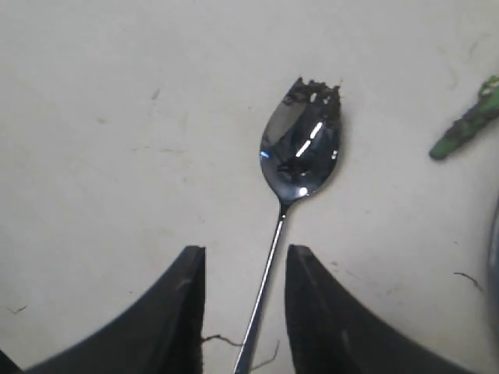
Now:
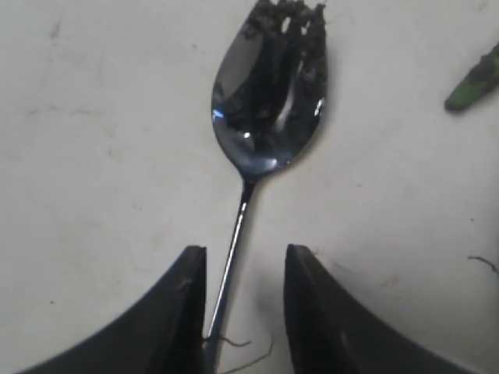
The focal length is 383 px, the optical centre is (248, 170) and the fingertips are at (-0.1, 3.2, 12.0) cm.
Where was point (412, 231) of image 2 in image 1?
[409, 249]
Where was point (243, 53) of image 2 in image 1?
[284, 115]
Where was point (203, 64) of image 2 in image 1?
[255, 120]
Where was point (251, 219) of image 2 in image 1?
[285, 235]
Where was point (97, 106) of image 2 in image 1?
[178, 146]
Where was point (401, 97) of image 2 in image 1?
[396, 148]
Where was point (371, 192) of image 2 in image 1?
[376, 217]
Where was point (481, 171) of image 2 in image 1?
[460, 205]
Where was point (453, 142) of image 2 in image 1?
[437, 183]
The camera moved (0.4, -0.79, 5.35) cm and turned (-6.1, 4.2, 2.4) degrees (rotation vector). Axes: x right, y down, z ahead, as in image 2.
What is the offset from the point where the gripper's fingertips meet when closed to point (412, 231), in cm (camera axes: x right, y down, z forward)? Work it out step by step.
Same point in image 1: (409, 249)
Lens distortion: small
Corrected for the turn = (409, 249) rotated by (6.1, -4.2, -2.4) degrees = (377, 200)
Shift in x = 377 − 412 = -35 px
Pixels from centre = 377 − 248 = 129 px
Depth = (focal length × move right − pixels from centre × move ahead) ÷ shift = (383 × 0.4 − 129 × 5.35) ÷ (-35) = (153.2 − 690.15) ÷ (-35) = -536.95 ÷ (-35) = 15.3 cm
Right of the camera = (x − centre x) × depth ÷ focal length = (412 − 248) × 15.3 ÷ 383 = 6.6 cm
Down from the camera = (y − centre y) × depth ÷ focal length = (231 − 170) × 15.3 ÷ 383 = 2.4 cm
From the fingertips = (right, down, depth) − fingertips = (6.6, 2.4, 15.3) − (-0.1, 3.2, 12.0) = (6.7, -0.8, 3.3) cm
Between the fingers? no
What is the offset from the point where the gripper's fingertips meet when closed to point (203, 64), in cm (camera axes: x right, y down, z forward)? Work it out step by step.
Same point in image 1: (255, 120)
Lens distortion: small
Corrected for the turn = (255, 120) rotated by (6.1, -4.2, -2.4) degrees = (224, 78)
Shift in x = 224 − 203 = 21 px
Pixels from centre = 224 − 248 = -24 px
Depth = (focal length × move right − pixels from centre × move ahead) ÷ shift = (383 × 0.4 − (-24) × 5.35) ÷ 21 = (153.2 − (-128.4)) ÷ 21 = 281.6 ÷ 21 = 13.4 cm
Right of the camera = (x − centre x) × depth ÷ focal length = (203 − 248) × 13.4 ÷ 383 = -1.6 cm
Down from the camera = (y − centre y) × depth ÷ focal length = (64 − 170) × 13.4 ÷ 383 = -3.7 cm
From the fingertips = (right, down, depth) − fingertips = (-1.6, -3.7, 13.4) − (-0.1, 3.2, 12.0) = (-1.5, -6.9, 1.4) cm
Between the fingers? no
